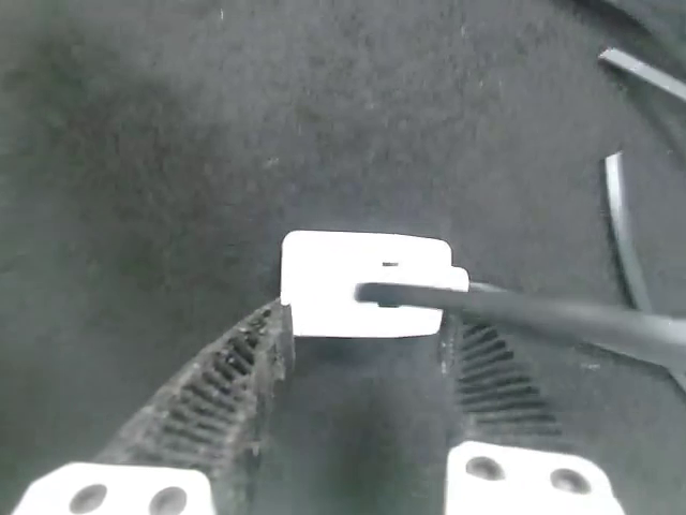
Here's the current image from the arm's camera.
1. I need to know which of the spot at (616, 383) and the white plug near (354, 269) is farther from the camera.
It's the spot at (616, 383).
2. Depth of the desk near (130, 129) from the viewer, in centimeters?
Around 14.4 cm.
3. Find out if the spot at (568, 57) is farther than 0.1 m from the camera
yes
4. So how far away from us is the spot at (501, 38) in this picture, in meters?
Around 0.160 m.
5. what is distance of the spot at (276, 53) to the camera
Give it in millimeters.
Close to 150 mm.
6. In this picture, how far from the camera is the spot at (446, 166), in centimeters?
It's roughly 15.8 cm from the lens.
